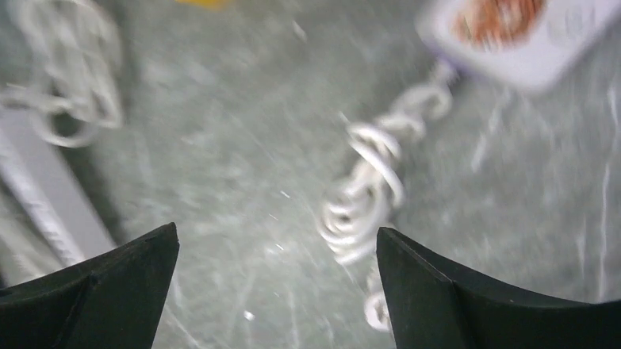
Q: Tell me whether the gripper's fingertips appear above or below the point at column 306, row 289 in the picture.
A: above
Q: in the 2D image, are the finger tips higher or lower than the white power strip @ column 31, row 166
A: lower
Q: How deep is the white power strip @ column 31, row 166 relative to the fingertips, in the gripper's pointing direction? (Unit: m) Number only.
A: 0.122
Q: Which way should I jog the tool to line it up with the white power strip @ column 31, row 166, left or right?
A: left
